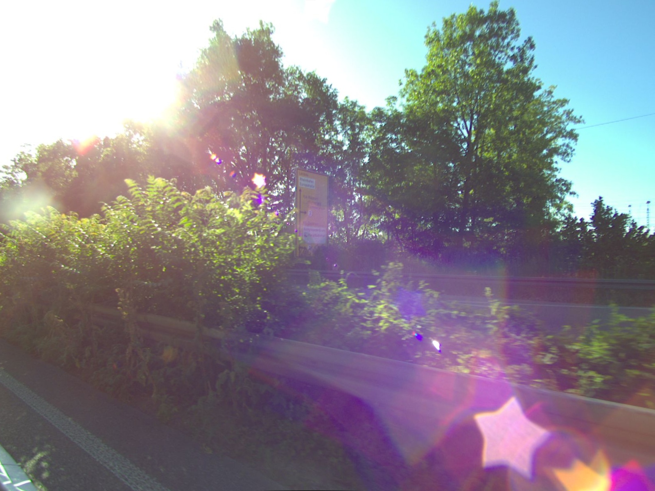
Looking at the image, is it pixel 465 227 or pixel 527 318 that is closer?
pixel 527 318

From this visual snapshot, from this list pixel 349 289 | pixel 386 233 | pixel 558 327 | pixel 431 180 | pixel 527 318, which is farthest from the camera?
pixel 386 233

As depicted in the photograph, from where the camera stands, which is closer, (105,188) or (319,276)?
(319,276)

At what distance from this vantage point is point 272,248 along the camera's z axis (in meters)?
4.34

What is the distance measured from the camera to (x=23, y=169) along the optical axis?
61577mm

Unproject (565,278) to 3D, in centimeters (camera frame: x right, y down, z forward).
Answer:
(825, 111, 1449)

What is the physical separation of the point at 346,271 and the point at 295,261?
0.55 metres

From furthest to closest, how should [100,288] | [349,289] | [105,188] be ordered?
[105,188] > [100,288] > [349,289]

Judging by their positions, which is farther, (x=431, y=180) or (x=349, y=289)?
(x=431, y=180)

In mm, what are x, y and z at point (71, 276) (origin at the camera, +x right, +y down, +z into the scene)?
(-3824, 458, 5980)

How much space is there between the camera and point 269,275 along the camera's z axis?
13.0ft

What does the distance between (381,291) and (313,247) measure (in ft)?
69.8

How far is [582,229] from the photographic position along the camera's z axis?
16245mm

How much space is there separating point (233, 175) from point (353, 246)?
34.5ft

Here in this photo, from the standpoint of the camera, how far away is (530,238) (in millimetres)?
24321

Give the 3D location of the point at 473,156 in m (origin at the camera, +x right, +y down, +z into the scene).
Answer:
(7.79, -4.60, 22.07)

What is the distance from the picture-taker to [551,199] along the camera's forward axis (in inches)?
1332

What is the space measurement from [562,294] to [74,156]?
2000 inches

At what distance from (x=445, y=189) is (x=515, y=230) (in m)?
4.85

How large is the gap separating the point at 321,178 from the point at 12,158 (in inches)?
2337

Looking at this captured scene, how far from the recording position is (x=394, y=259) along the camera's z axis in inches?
138

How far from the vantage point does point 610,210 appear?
52.8ft

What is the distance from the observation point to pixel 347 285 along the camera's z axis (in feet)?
13.9
